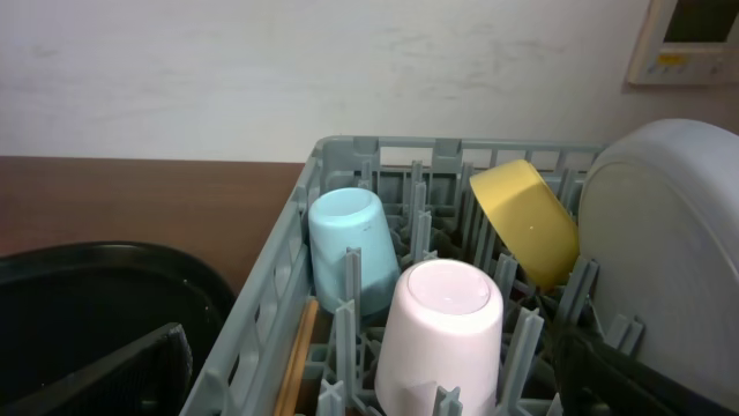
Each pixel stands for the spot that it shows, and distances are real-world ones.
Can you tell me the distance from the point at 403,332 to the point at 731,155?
0.18 meters

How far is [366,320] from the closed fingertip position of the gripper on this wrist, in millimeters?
210

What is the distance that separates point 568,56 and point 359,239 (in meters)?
0.45

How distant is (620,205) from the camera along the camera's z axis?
0.736 ft

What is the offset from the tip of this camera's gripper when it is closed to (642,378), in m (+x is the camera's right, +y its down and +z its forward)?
(0.050, -0.004, -0.027)

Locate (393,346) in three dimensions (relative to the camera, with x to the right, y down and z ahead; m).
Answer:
(0.014, 0.074, 0.199)

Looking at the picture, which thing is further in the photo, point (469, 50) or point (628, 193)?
point (469, 50)

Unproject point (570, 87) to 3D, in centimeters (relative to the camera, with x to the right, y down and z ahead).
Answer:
(30.0, -17.6, 54.6)

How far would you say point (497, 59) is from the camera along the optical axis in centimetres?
53.4

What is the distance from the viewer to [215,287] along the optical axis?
0.34m

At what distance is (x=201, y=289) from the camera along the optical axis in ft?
1.14

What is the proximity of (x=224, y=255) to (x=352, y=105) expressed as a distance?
0.30 meters

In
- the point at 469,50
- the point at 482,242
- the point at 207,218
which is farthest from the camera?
the point at 469,50

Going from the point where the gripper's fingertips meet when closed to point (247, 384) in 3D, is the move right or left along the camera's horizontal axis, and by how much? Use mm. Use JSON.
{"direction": "left", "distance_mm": 63}

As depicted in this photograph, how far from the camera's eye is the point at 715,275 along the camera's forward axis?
159mm

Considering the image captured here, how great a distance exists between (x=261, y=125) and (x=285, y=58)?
0.11 metres

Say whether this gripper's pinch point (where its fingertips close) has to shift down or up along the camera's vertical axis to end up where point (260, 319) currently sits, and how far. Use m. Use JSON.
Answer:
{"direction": "down", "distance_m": 0.031}

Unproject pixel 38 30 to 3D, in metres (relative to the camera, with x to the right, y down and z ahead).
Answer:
(-0.487, -0.263, 0.553)

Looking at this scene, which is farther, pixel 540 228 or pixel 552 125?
pixel 552 125

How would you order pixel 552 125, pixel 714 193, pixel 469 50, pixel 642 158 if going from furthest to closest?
pixel 552 125
pixel 469 50
pixel 642 158
pixel 714 193

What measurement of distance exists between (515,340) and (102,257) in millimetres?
394

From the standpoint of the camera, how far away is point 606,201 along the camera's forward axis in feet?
0.78

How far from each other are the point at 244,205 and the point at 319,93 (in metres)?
0.21

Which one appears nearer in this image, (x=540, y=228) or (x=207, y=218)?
(x=540, y=228)

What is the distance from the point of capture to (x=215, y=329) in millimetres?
311

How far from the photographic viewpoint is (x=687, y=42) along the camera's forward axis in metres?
0.50

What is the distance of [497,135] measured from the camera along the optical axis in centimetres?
59.1
